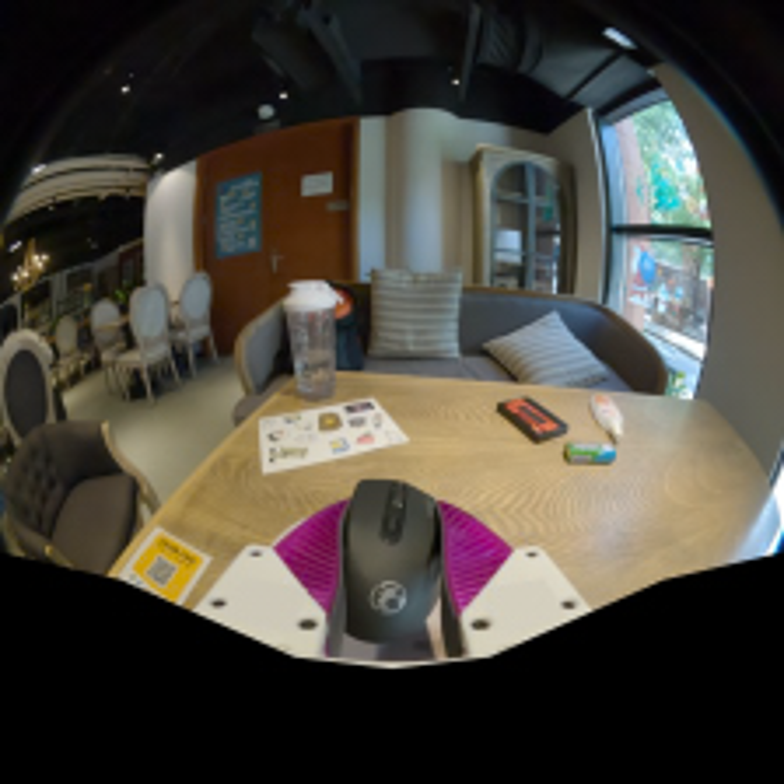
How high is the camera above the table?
The camera is at 27 cm.

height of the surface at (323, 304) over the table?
It's 19 cm up.

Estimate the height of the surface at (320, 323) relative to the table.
It's 15 cm up.

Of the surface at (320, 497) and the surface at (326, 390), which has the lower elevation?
It's the surface at (320, 497).

